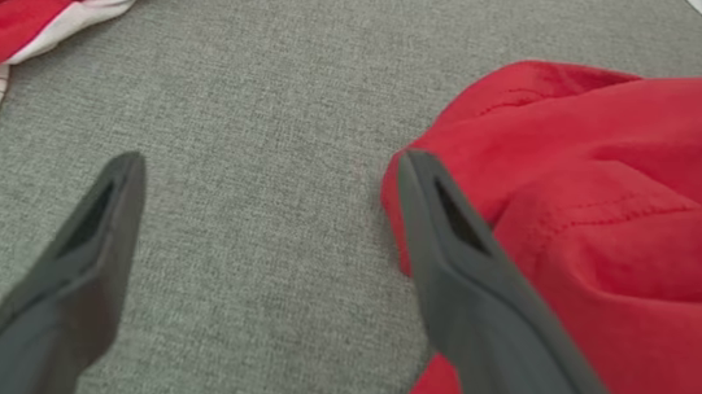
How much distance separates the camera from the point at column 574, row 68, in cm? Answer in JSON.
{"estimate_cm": 22.7}
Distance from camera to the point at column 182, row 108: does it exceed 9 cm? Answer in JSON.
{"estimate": true}
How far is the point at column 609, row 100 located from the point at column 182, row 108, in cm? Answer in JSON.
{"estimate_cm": 13.5}
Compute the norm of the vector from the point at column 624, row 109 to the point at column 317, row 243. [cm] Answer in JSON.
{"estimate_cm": 10.1}
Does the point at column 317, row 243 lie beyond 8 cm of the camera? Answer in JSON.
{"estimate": true}
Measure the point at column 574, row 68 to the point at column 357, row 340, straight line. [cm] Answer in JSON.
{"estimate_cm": 12.6}
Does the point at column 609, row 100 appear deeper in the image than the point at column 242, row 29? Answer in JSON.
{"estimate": false}
